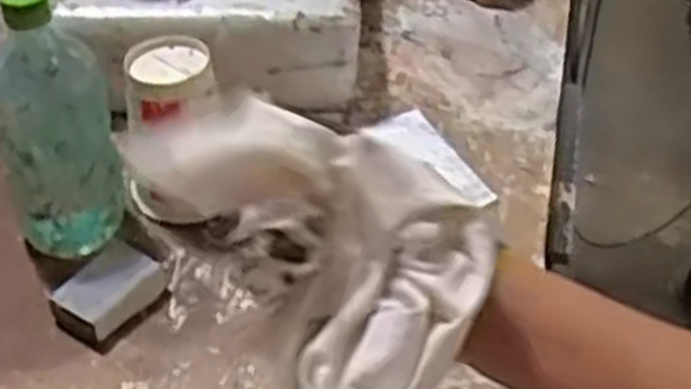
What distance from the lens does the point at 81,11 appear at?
862mm

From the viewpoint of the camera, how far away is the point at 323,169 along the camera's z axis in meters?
0.533

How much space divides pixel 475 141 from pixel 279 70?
171 millimetres

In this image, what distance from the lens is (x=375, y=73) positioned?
3.083 ft

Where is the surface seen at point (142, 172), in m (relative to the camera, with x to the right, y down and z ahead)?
(-0.098, -0.011, 0.518)

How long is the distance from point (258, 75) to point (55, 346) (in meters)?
0.281

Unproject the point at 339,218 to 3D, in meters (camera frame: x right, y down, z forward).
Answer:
(-0.003, 0.012, 0.542)

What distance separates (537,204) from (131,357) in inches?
12.80

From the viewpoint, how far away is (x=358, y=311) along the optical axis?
1.736ft

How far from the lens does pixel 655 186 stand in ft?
6.765

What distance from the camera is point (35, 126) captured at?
71.5 centimetres

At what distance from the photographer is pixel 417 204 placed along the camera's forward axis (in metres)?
0.518

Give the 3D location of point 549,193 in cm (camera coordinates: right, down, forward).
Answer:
(15.8, -0.1, 82.9)

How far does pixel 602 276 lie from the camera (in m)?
1.746

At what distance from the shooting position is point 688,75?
219.5cm

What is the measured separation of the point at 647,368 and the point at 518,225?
1.028 feet

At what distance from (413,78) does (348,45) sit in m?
0.096
